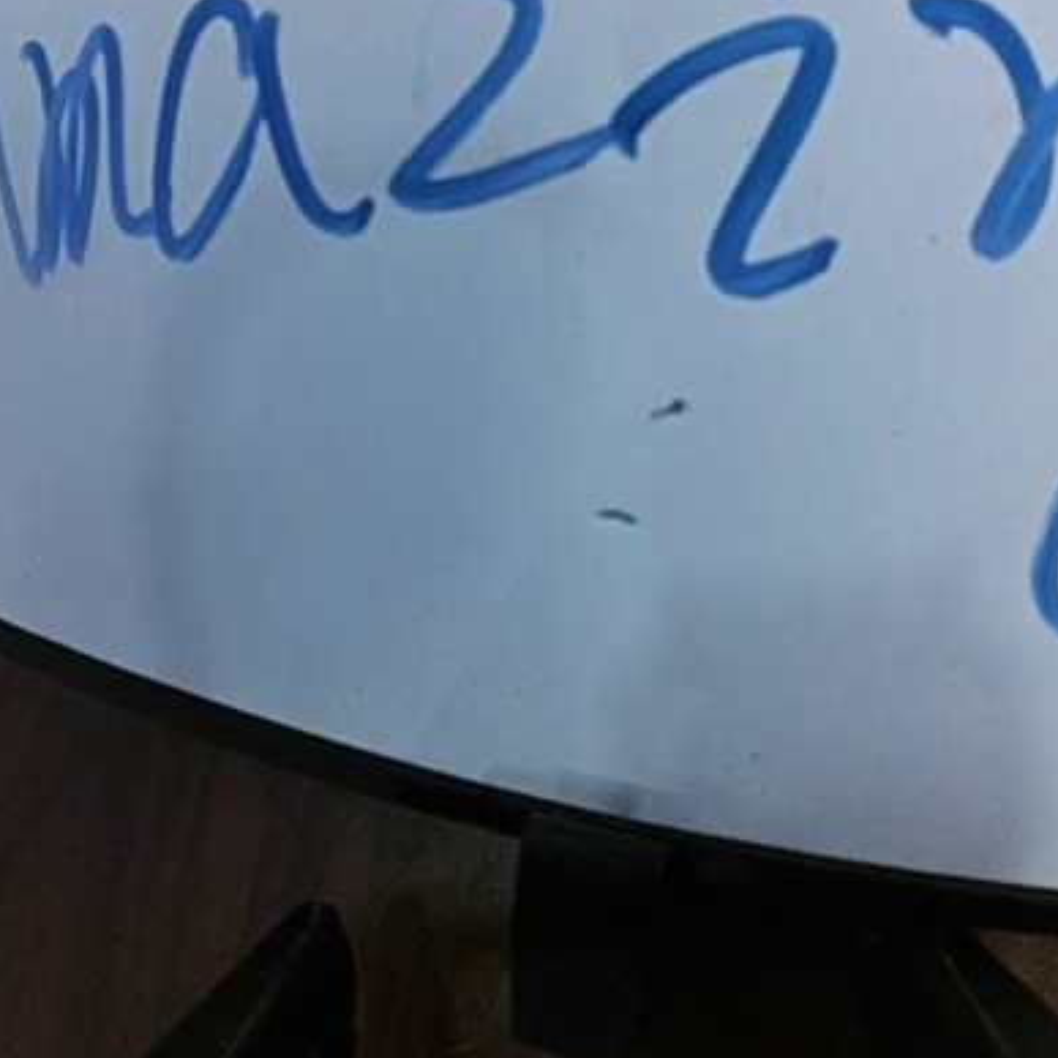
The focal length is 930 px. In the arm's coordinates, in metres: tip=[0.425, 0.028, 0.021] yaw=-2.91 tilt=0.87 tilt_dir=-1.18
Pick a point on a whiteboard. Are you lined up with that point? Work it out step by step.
Whiteboard: pixel (614, 364)
Where the gripper would land if it went straight down: (614, 959)
Offset right in the picture ≈ 0.010 m
Offset up in the picture ≈ 0.046 m
Picture right, in the arm's axes = (cos(yaw), sin(yaw)) = (cos(-2.91), sin(-2.91)) = (-0.973, -0.230)
Picture up, in the arm's axes = (-sin(yaw), cos(yaw)) = (0.230, -0.973)
Move = offset right × picture right + offset up × picture up = 0.010 × (-0.973, -0.230) + 0.046 × (0.230, -0.973) = (0.001, -0.047) m
New position = tip + move = (0.425, 0.028) + (0.001, -0.047) = (0.426, -0.019) m
Distance to move = √(0.001² + (-0.047)²) = 0.047 m
Lined up (within 0.02 m)? 0.047 ≥ 0.02, so no
